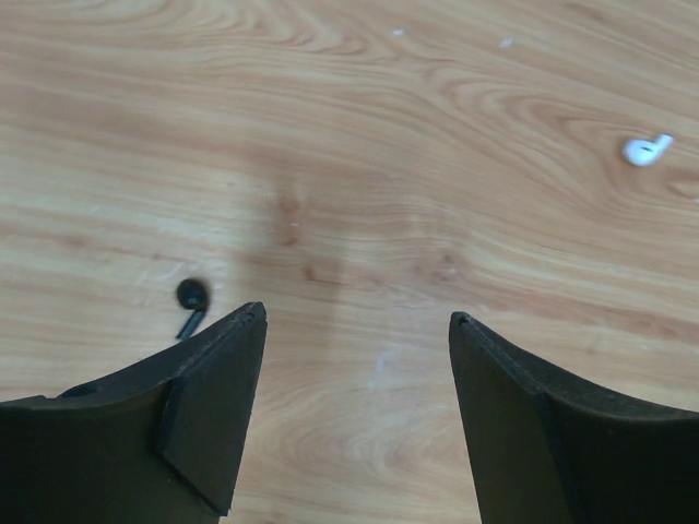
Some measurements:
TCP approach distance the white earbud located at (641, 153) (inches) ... 5
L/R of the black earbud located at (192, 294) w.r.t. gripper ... left
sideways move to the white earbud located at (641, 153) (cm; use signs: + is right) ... 17
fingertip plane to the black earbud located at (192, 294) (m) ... 0.04
